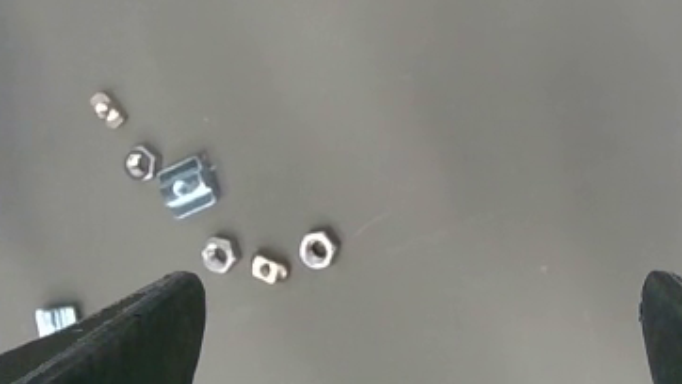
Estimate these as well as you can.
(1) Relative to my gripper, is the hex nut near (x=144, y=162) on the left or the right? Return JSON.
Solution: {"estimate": "left"}
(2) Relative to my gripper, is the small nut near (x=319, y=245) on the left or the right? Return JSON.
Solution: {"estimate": "left"}
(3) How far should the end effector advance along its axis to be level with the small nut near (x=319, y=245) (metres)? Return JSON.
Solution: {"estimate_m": 0.081}
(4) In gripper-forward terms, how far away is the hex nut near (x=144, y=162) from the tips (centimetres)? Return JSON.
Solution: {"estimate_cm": 11.5}
